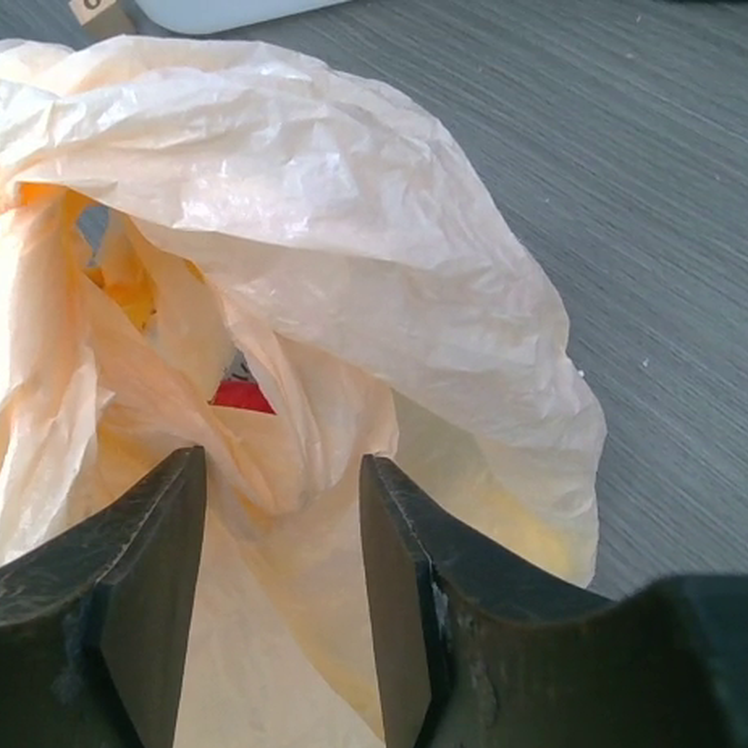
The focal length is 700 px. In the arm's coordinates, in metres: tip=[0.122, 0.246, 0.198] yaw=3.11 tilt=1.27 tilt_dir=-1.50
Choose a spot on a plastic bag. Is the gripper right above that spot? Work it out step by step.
Plastic bag: pixel (312, 249)
Where the gripper would land: (298, 486)
Error right in the image ~ 0.018 m
Error up in the image ~ 0.031 m
Image right, in the arm's axes = (cos(yaw), sin(yaw)) = (cos(3.11), sin(3.11)) = (-1.000, 0.032)
Image up, in the arm's axes = (-sin(yaw), cos(yaw)) = (-0.032, -1.000)
Move = error right * image right + error up * image up = 0.018 * (-1.000, 0.032) + 0.031 * (-0.032, -1.000) = (-0.019, -0.030) m
Target = tip + move = (0.122, 0.246) + (-0.019, -0.030) = (0.103, 0.216) m
Distance to move = sqrt((-0.019)**2 + (-0.030)**2) = 0.036 m
Lined up (within 0.02 m)? 0.036 >= 0.02, so no
